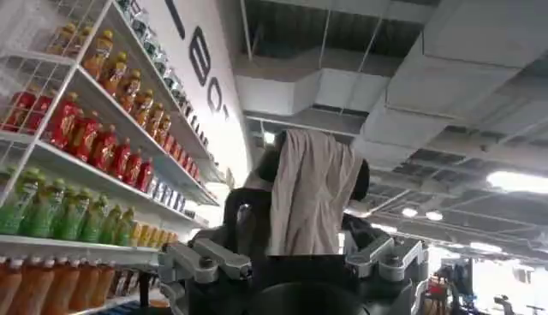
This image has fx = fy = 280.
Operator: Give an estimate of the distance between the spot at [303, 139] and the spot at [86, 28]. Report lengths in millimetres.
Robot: Just about 676 mm.
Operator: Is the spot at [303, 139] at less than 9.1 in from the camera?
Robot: no
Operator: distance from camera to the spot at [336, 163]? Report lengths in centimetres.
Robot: That's 55.2 cm.
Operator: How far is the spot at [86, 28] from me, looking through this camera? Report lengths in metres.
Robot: I'd estimate 0.741 m.
